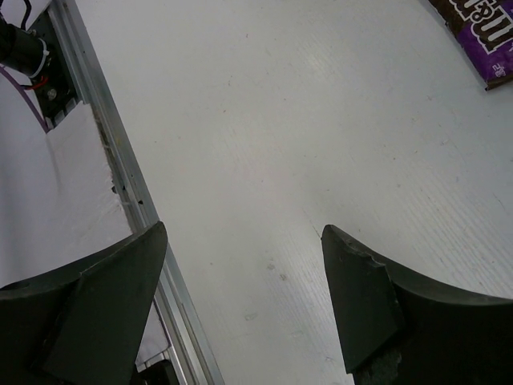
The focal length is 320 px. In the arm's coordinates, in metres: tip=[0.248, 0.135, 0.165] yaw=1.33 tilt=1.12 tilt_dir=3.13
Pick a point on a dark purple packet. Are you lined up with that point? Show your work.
Dark purple packet: pixel (479, 23)
Where the gripper would land, going straight down: (319, 244)
Error right in the picture ≈ 0.135 m
Error up in the picture ≈ 0.165 m
Picture right, in the arm's axes = (cos(yaw), sin(yaw)) = (cos(1.33), sin(1.33)) = (0.238, 0.971)
Picture up, in the arm's axes = (-sin(yaw), cos(yaw)) = (-0.971, 0.238)
Move = error right × picture right + error up × picture up = 0.135 × (0.238, 0.971) + 0.165 × (-0.971, 0.238) = (-0.128, 0.170) m
Target = tip + move = (0.248, 0.135) + (-0.128, 0.170) = (0.120, 0.305) m
Distance to move = √((-0.128)² + 0.170²) = 0.213 m
Lined up (within 0.02 m)? 0.213 ≥ 0.02, so no
